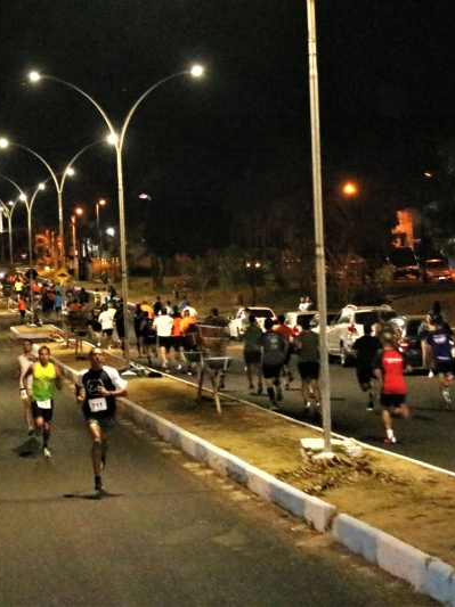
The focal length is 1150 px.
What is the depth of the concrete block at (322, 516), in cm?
1043.0
